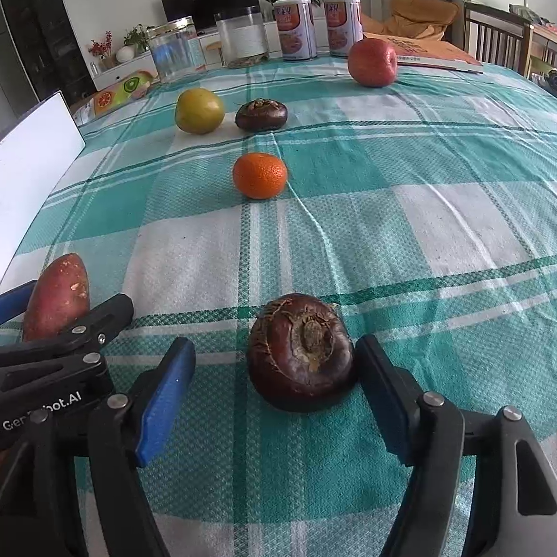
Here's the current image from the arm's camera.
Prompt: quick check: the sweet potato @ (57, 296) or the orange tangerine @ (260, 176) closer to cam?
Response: Going with the sweet potato.

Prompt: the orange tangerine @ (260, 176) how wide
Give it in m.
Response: It's about 0.035 metres across.

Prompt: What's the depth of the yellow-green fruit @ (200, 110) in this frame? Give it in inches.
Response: Roughly 9.4 inches.

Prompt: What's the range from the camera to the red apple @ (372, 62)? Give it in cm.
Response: The camera is 26.0 centimetres from the red apple @ (372, 62).

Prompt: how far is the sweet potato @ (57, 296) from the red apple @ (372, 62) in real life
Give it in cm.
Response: roughly 36.3 centimetres

